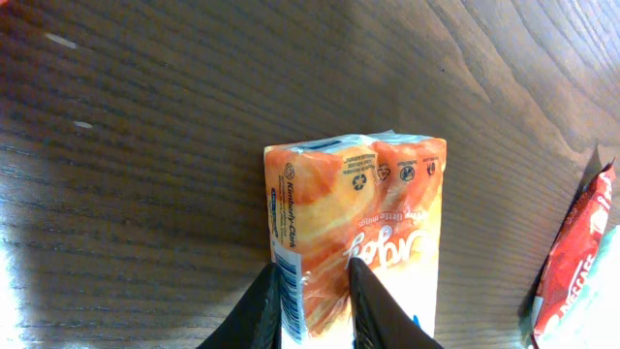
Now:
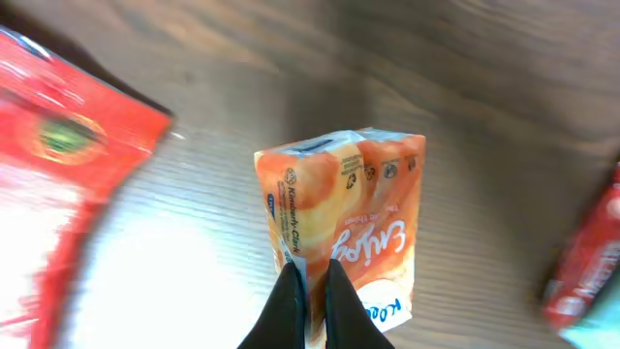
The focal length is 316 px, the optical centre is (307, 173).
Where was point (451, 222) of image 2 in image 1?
[473, 237]
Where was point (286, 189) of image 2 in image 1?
moved
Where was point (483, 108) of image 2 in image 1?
[523, 97]
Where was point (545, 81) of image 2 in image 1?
[568, 78]
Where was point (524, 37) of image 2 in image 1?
[566, 19]
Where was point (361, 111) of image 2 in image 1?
[415, 70]
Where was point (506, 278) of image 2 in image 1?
[500, 298]
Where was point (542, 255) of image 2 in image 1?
[528, 270]
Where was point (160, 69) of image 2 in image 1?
out of view
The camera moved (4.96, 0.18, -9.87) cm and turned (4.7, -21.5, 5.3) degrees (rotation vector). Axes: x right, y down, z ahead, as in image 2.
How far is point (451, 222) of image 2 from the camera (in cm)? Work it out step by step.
In image 1: (473, 237)
Lens distortion: small
With the camera's turn undone = (473, 237) rotated by (-4.7, 21.5, -5.3) degrees = (691, 265)
Disparity in x = 691 - 451 = 240 px
Pixels from centre = 691 - 307 = 384 px
Depth = (focal length * move right - pixels from centre * move ahead) / disparity = (316 * 4.96 - 384 * (-9.87)) / 240 = (1567.36 - (-3790.08)) / 240 = 5357.44 / 240 = 22.3 cm
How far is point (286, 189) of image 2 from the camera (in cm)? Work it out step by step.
In image 1: it moved, so can't triangulate
Estimated depth ≈ 9.0 cm
